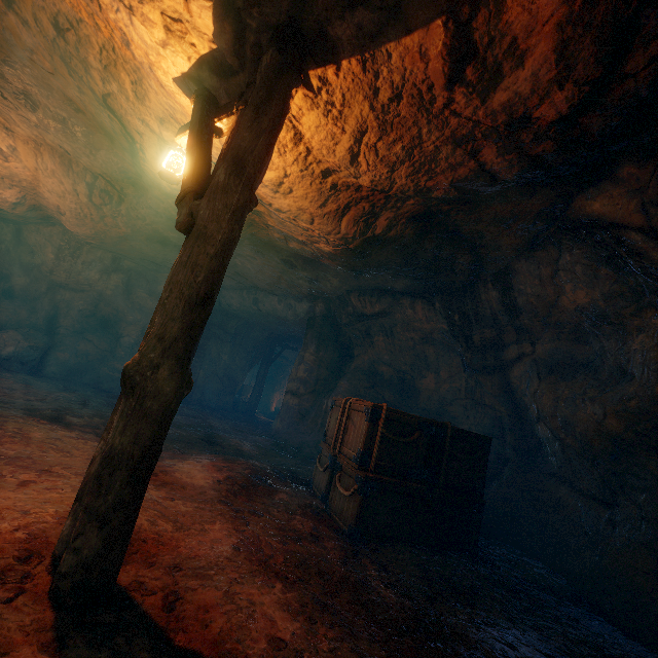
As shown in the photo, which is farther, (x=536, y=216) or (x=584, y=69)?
(x=536, y=216)

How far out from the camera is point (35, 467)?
3.63 meters

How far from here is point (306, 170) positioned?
480 centimetres

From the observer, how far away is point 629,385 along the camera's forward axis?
4770 mm

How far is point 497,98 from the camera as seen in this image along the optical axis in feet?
10.6

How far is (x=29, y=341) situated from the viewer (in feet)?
34.6

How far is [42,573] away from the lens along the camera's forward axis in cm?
211

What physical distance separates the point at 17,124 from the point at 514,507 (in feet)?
41.2

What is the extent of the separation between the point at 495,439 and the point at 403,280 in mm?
4437

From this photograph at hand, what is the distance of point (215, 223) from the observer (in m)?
2.57

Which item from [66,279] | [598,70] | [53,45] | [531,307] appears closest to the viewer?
[598,70]

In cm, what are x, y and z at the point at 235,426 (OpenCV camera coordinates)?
(-331, 346, 1171)

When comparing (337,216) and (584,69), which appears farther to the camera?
(337,216)

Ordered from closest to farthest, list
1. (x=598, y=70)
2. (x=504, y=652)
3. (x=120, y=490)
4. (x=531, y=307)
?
(x=120, y=490), (x=504, y=652), (x=598, y=70), (x=531, y=307)

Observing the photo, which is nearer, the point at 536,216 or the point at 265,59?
the point at 265,59

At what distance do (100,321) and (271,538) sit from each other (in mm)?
13257

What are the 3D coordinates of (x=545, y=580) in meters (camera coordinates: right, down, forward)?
(2.99, 3.48, 4.55)

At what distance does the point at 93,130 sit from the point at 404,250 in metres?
6.31

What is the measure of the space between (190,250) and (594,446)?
6185 mm

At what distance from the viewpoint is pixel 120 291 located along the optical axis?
12773mm

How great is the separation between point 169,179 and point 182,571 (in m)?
4.01

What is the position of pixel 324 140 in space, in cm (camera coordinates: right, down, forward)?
(-6, -238, 416)

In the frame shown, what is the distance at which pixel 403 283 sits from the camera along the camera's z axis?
28.5 feet
